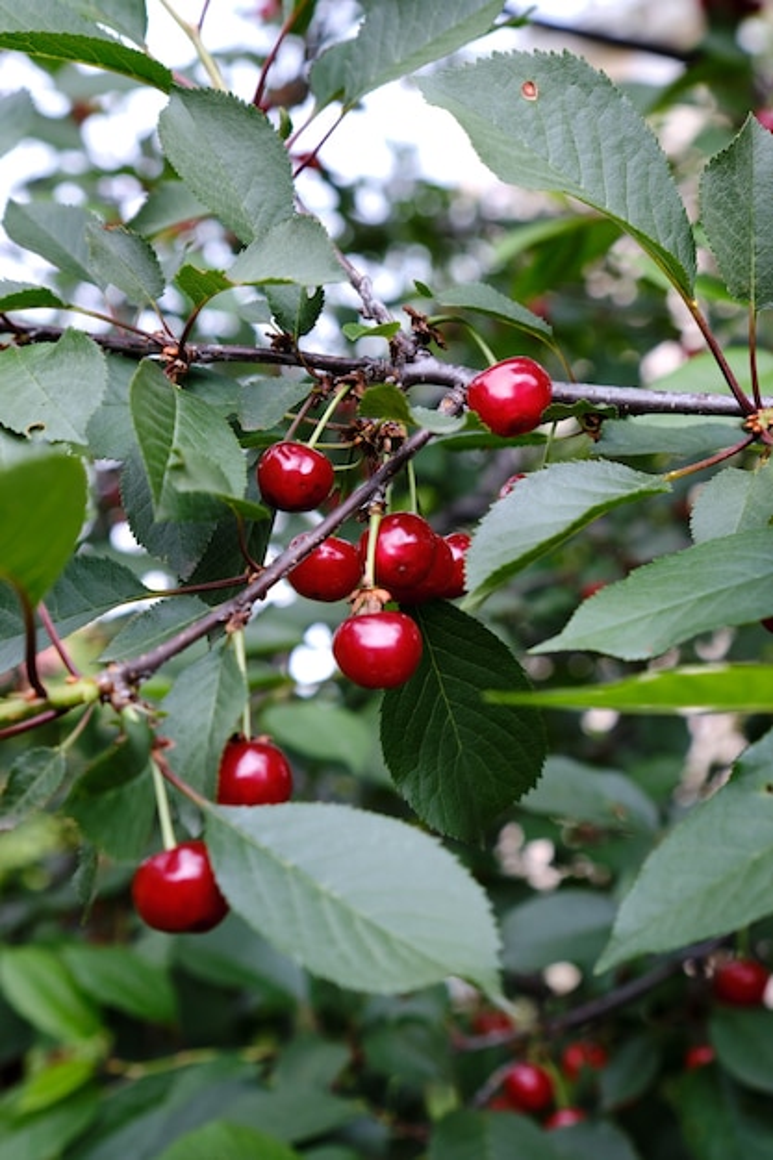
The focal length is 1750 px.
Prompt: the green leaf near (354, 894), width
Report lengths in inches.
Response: 1.3

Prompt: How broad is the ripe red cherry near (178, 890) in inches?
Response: 0.8

